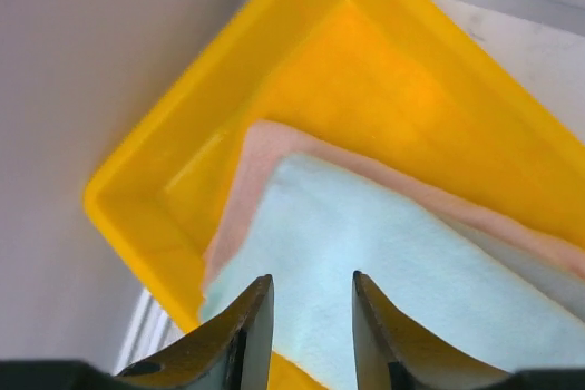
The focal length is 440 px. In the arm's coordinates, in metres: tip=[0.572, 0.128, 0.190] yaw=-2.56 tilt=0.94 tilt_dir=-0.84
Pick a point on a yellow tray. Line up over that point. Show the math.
Yellow tray: at (166, 142)
Where the gripper would land: (355, 269)
Error right in the picture ≈ -0.129 m
Error up in the picture ≈ 0.087 m
Picture right, in the arm's axes = (cos(yaw), sin(yaw)) = (cos(-2.56), sin(-2.56)) = (-0.836, -0.549)
Picture up, in the arm's axes = (-sin(yaw), cos(yaw)) = (0.549, -0.836)
Move = error right × picture right + error up × picture up = -0.129 × (-0.836, -0.549) + 0.087 × (0.549, -0.836) = (0.156, -0.002) m
Goal = tip + move = (0.572, 0.128) + (0.156, -0.002) = (0.728, 0.126) m
Length of the move = √(0.156² + (-0.002)²) = 0.156 m
Already lined up (within 0.02 m)? 0.156 ≥ 0.02, so no
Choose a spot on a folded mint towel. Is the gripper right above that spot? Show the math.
Folded mint towel: at (421, 298)
Where the gripper would land: (355, 269)
Error right in the picture ≈ 0.039 m
Error up in the picture ≈ -0.016 m
Picture right, in the arm's axes = (cos(yaw), sin(yaw)) = (cos(-2.56), sin(-2.56)) = (-0.836, -0.549)
Picture up, in the arm's axes = (-sin(yaw), cos(yaw)) = (0.549, -0.836)
Move = error right × picture right + error up × picture up = 0.039 × (-0.836, -0.549) + (-0.016) × (0.549, -0.836) = (-0.041, -0.008) m
Goal = tip + move = (0.572, 0.128) + (-0.041, -0.008) = (0.531, 0.120) m
Length of the move = √((-0.041)² + (-0.008)²) = 0.042 m
Lined up (within 0.02 m)? 0.042 ≥ 0.02, so no
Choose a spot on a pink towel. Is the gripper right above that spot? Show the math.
Pink towel: at (245, 175)
Where the gripper would land: (355, 269)
Error right in the picture ≈ -0.079 m
Error up in the picture ≈ 0.065 m
Picture right, in the arm's axes = (cos(yaw), sin(yaw)) = (cos(-2.56), sin(-2.56)) = (-0.836, -0.549)
Picture up, in the arm's axes = (-sin(yaw), cos(yaw)) = (0.549, -0.836)
Move = error right × picture right + error up × picture up = -0.079 × (-0.836, -0.549) + 0.065 × (0.549, -0.836) = (0.102, -0.011) m
Goal = tip + move = (0.572, 0.128) + (0.102, -0.011) = (0.674, 0.117) m
Length of the move = √(0.102² + (-0.011)²) = 0.103 m
Lined up (within 0.02 m)? 0.103 ≥ 0.02, so no
